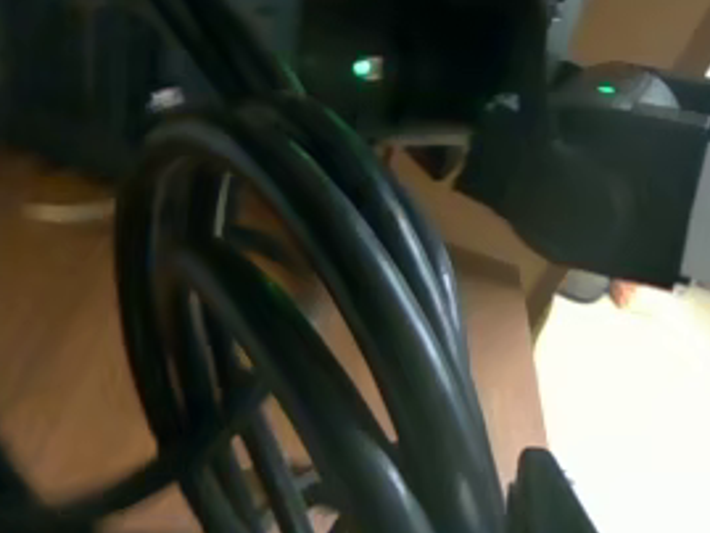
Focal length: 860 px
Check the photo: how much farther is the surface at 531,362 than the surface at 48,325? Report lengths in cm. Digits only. 14
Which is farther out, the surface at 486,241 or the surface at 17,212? surface at 486,241
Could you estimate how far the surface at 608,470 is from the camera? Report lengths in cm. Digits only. 194
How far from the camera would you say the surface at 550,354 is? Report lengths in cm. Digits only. 220
